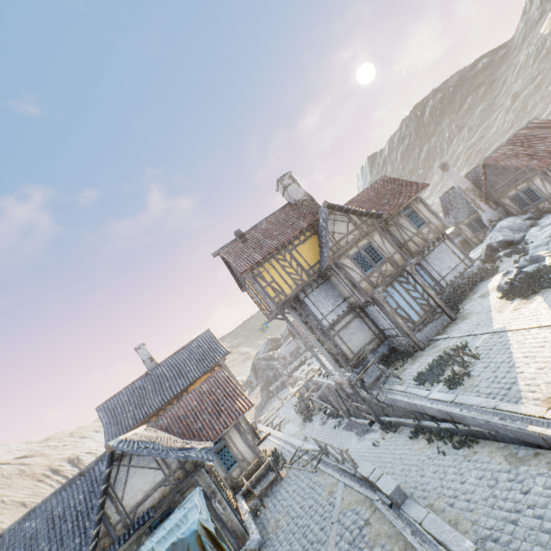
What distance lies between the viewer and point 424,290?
16.1 m

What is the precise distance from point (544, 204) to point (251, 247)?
71.0ft

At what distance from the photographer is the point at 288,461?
14672 millimetres

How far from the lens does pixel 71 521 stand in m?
10.5

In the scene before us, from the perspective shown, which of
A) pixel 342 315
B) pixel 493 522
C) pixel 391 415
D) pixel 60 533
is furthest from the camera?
pixel 342 315

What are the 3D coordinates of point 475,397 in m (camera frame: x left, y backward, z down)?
(-6.44, -8.87, 3.92)

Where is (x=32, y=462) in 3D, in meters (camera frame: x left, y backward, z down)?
(55.70, -63.09, 42.88)

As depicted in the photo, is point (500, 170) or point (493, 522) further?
point (500, 170)

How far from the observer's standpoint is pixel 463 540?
5539 millimetres

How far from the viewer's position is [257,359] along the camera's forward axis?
6188cm

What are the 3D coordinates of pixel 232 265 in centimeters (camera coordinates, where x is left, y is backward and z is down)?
(315, -1997, -72)

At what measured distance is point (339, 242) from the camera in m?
16.8

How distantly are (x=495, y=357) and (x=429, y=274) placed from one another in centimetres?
904

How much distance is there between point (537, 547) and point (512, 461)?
239 centimetres

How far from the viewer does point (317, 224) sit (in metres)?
19.1

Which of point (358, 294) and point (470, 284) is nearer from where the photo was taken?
point (358, 294)

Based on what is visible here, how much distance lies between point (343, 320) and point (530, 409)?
11062 mm

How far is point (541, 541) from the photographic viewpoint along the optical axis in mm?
5172

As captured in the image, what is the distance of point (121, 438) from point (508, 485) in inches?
516

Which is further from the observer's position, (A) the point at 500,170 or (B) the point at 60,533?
(A) the point at 500,170

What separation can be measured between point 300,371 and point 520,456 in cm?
3112

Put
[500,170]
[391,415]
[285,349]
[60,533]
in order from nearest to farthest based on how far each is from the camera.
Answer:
[60,533] → [391,415] → [500,170] → [285,349]

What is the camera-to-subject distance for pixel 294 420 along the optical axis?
32.4 m
